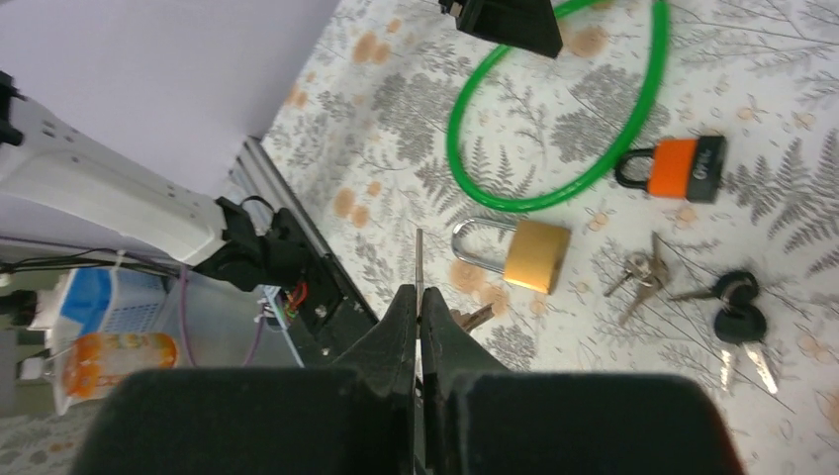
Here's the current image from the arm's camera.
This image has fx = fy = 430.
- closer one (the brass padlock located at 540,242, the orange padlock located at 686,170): the orange padlock
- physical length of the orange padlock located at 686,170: 7 cm
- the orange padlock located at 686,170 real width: 4 cm
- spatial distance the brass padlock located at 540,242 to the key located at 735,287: 14 cm
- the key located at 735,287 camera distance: 27 cm
